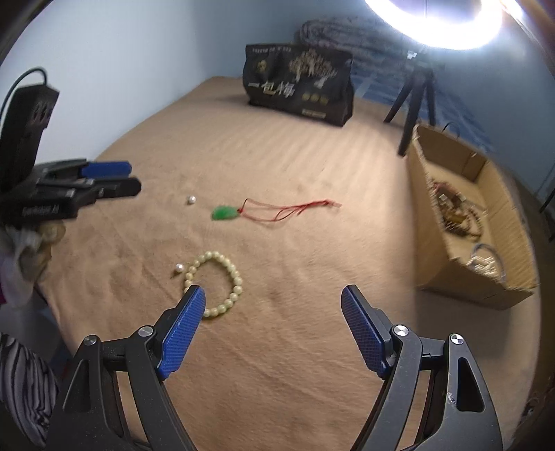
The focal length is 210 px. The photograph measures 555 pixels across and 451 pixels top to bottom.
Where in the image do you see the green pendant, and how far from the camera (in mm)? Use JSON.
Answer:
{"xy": [224, 212], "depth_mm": 238}

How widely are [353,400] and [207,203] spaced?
25.8 cm

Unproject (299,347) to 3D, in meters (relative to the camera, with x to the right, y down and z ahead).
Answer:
(0.021, 0.095, 0.155)

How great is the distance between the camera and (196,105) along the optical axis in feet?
1.49

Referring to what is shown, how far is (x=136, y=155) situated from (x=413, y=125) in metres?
0.52

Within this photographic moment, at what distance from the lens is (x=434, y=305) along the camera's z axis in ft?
0.52

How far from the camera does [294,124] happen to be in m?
0.36

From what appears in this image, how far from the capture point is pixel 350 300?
0.325 ft

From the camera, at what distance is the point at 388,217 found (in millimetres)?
224

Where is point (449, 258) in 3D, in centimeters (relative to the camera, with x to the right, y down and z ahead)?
(13.5, 2.2, 12.1)

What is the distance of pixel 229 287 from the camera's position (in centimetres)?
18.9

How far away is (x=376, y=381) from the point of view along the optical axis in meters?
0.13

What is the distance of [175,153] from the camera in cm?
32.7

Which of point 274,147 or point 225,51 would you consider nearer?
point 274,147

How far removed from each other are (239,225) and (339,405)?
201 mm

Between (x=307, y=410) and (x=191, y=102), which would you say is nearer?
(x=307, y=410)

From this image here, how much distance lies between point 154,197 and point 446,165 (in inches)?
18.86

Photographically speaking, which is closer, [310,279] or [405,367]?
[405,367]
